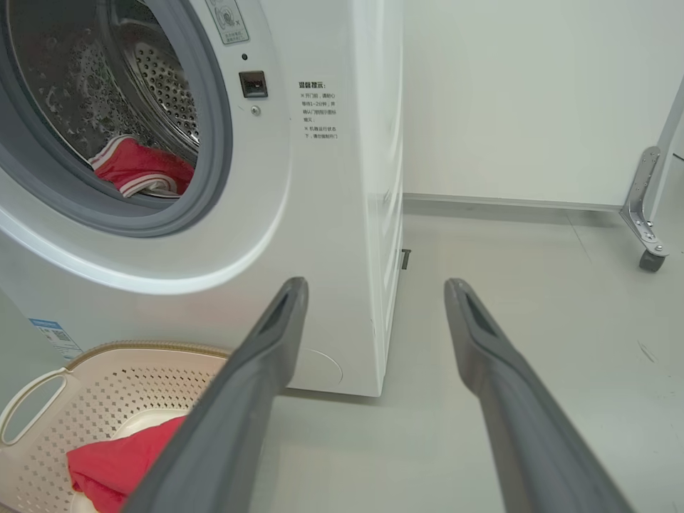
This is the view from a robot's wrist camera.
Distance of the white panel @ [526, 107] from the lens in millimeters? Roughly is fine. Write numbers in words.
Seven hundred fifty-two millimetres.
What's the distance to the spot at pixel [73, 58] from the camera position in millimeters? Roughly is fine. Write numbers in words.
Five hundred ninety-three millimetres.
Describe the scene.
A white front-loading washing machine stands on a pale floor, with red fabric with white trim inside its drum. A beige perforated basket holding more red fabric sits in front of it. Two grey gripper fingers reach in from the bottom, and a white panel with a wheeled metal foot is in the background.
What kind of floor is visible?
Smooth, pale grey floor
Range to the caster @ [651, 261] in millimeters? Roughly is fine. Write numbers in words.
Seven hundred nineteen millimetres.
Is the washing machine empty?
No, there's red fabric inside
